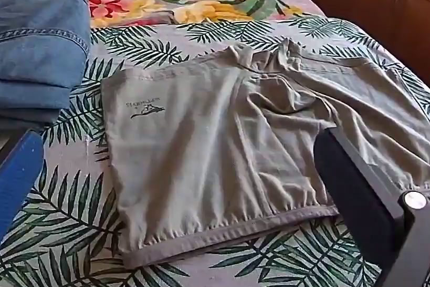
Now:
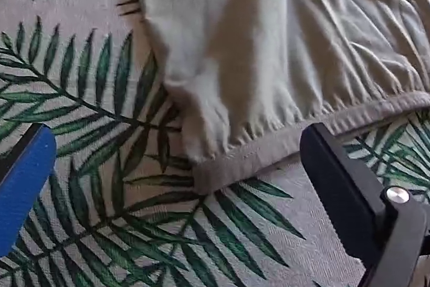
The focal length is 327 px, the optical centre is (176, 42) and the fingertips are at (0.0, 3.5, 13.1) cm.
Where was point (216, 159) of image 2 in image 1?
[134, 251]
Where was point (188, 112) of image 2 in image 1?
[126, 225]
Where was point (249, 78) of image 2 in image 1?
[163, 208]
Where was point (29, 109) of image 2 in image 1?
[39, 218]
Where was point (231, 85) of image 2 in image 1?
[154, 210]
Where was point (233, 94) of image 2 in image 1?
[153, 216]
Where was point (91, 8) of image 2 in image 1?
[78, 155]
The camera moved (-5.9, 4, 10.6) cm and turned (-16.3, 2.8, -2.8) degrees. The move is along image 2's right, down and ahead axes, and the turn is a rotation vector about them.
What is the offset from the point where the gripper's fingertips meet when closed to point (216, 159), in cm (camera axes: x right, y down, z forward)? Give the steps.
Match in image 1: (134, 251)
Lens distortion: too large to triangulate
Estimated depth ≈ 11.8 cm
Right of the camera ≈ 1.5 cm
Down from the camera ≈ 4.4 cm
Offset = (right, down, depth) - fingertips = (1.5, 4.4, 11.8) - (0.0, 3.5, 13.1) = (1.5, 0.9, -1.3) cm
Is that point where the fingertips would close? yes
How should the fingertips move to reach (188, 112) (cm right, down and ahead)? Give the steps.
Match in image 1: (126, 225)
Lens distortion: too large to triangulate
Estimated depth ≈ 14.1 cm
Right of the camera = (x - centre x) * depth / focal length = (188 - 176) * 14.1 / 327 = 0.5 cm
Down from the camera = (y - centre y) * depth / focal length = (112 - 42) * 14.1 / 327 = 3.0 cm
Offset = (right, down, depth) - fingertips = (0.5, 3.0, 14.1) - (0.0, 3.5, 13.1) = (0.5, -0.5, 1.0) cm
Is that point where the fingertips would close? maybe
